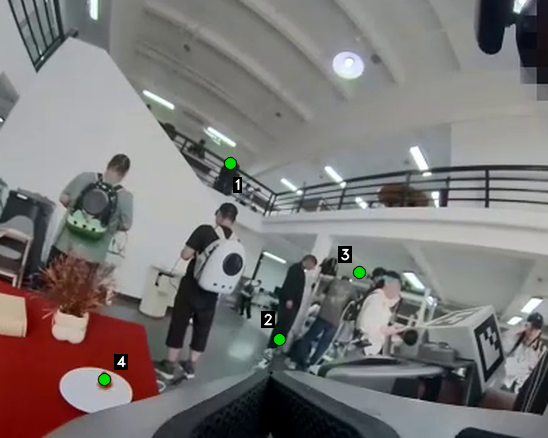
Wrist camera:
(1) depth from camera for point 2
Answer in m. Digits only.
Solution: 3.02
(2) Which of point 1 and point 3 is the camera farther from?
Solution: point 1
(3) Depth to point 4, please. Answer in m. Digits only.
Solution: 0.29
